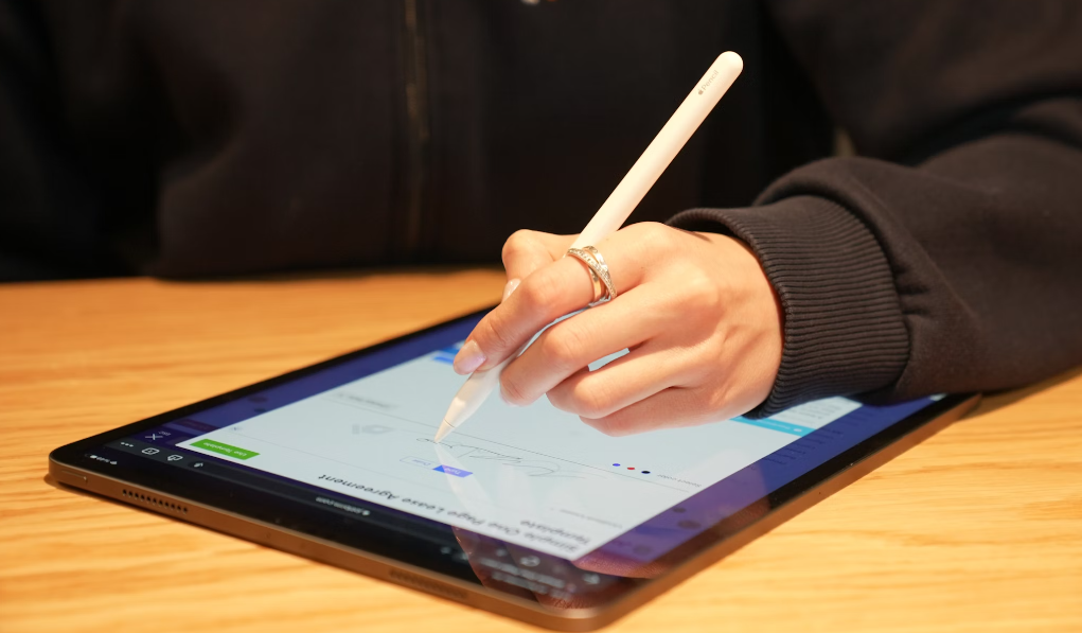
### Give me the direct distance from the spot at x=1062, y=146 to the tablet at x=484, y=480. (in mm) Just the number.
333

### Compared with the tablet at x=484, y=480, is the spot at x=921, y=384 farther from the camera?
yes

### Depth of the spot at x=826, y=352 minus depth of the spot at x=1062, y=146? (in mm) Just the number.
-130

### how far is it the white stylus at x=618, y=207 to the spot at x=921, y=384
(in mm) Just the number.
136

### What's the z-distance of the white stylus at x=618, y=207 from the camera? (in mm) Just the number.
511

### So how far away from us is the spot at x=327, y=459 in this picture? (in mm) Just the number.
496

